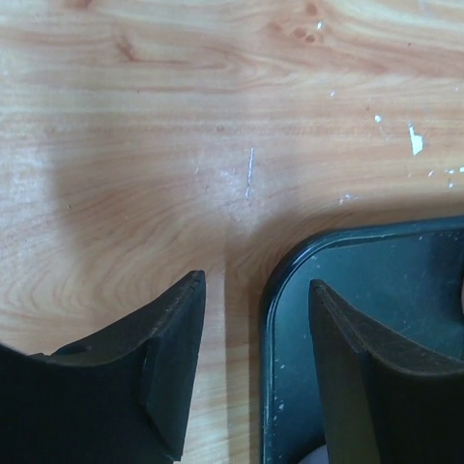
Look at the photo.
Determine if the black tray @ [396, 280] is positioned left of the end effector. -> no
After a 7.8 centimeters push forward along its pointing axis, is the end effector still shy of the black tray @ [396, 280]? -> no
